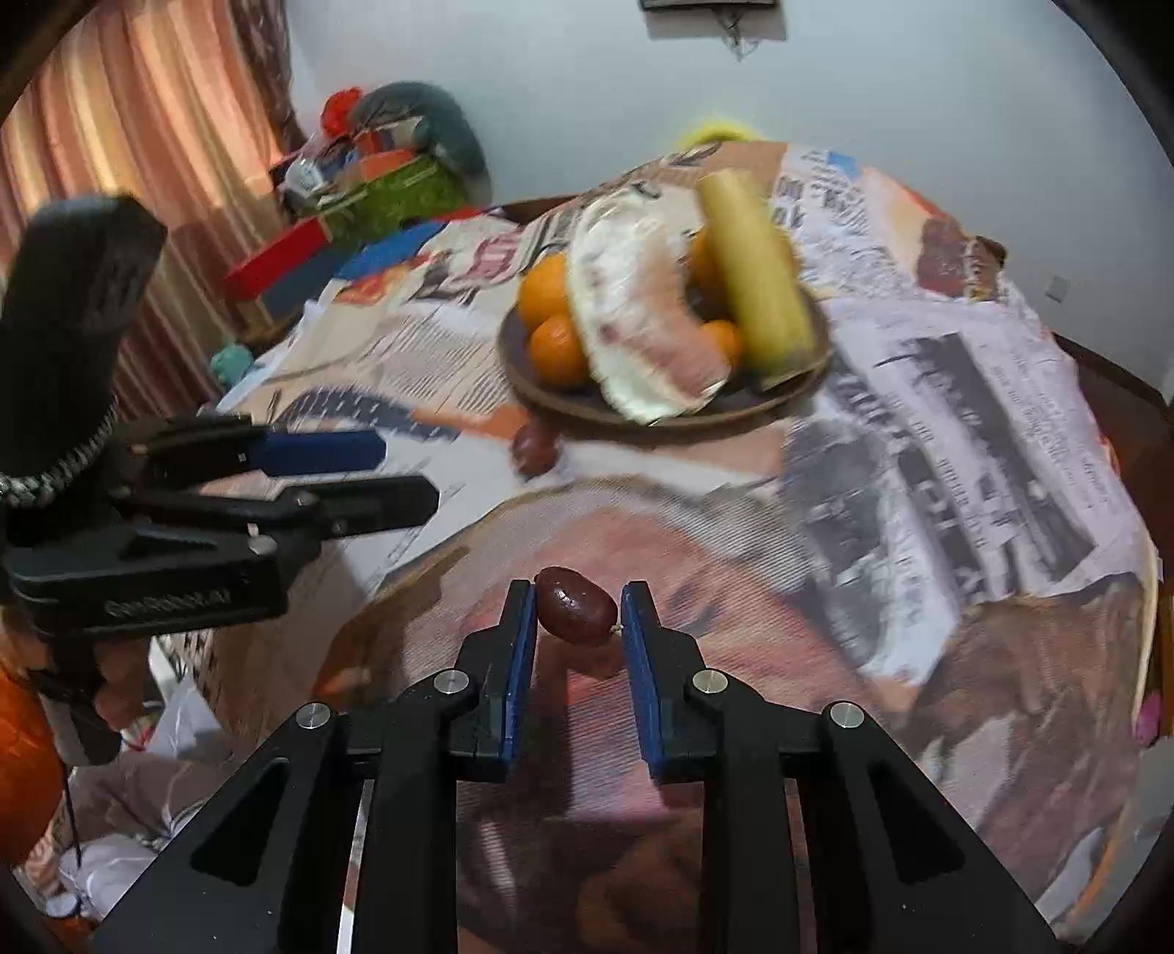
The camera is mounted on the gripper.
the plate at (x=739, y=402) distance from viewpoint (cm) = 19.6
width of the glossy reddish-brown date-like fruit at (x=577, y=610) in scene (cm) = 2.3
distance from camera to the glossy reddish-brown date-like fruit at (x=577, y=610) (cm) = 11.8
